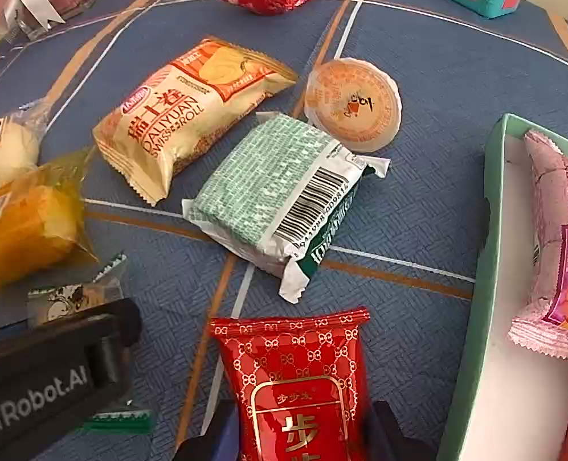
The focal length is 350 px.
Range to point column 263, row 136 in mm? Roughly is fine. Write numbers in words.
One hundred forty-three millimetres
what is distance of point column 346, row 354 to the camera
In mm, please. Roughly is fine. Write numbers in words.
One hundred eleven millimetres
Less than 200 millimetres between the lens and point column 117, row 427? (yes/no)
Yes
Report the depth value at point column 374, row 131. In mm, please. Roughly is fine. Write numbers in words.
One hundred fifty-five millimetres
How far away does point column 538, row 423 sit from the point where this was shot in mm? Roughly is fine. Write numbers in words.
Ninety-seven millimetres
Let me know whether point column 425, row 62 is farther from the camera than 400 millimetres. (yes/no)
No
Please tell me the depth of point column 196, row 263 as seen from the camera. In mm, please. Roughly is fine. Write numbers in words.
One hundred forty-eight millimetres
